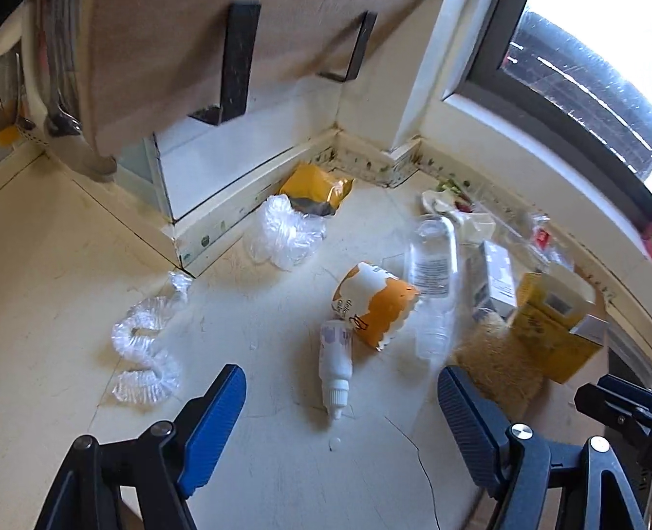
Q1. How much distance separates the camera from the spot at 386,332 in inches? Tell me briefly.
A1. The spot at 386,332 appears at a camera distance of 8.1 in.

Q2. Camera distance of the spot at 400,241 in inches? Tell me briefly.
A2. Measured from the camera, the spot at 400,241 is 12.8 in away.

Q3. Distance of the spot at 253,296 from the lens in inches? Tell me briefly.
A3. Measured from the camera, the spot at 253,296 is 10.0 in away.

